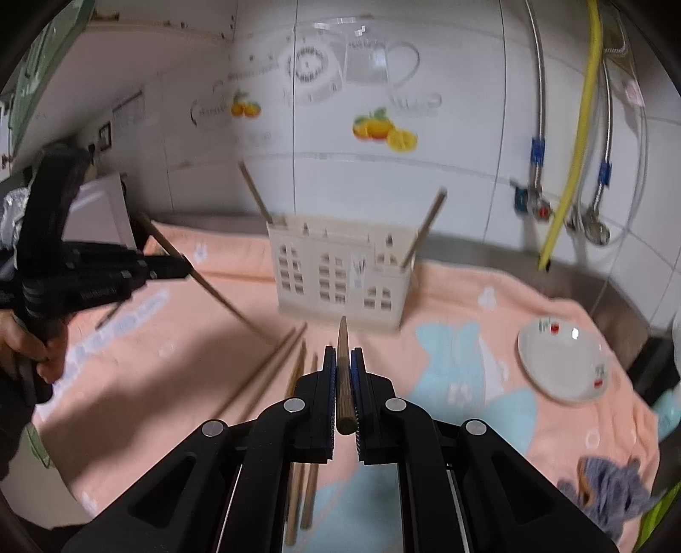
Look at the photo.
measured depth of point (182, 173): 45.8 cm
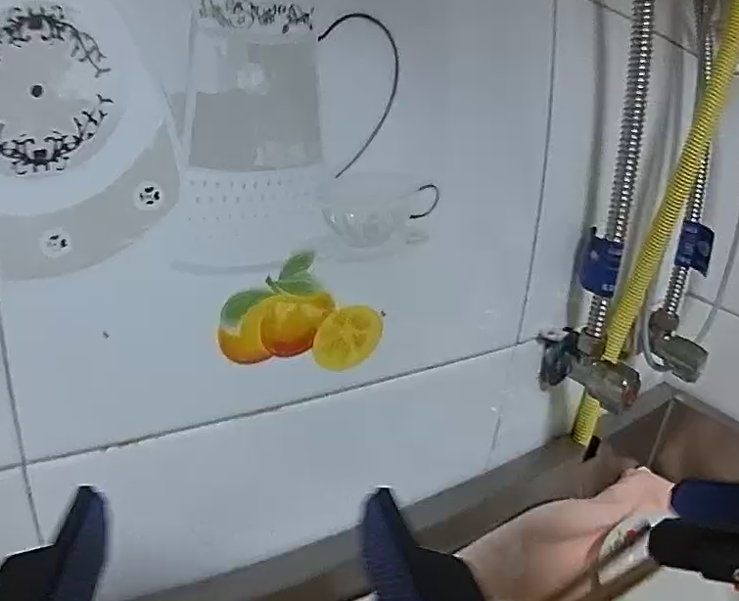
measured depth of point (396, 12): 28.0 cm
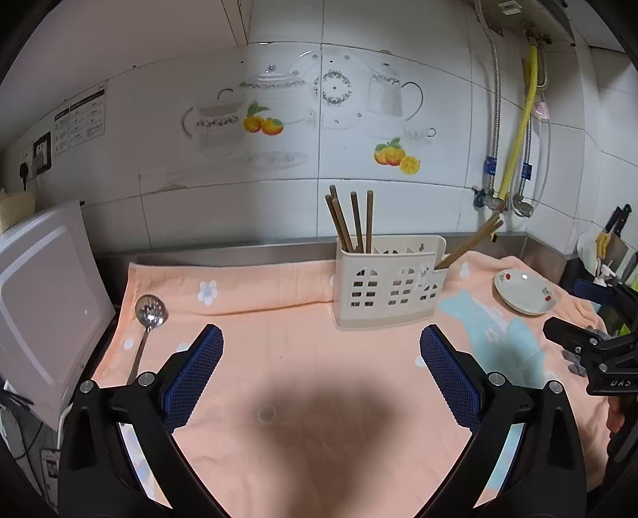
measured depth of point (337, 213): 28.7 cm
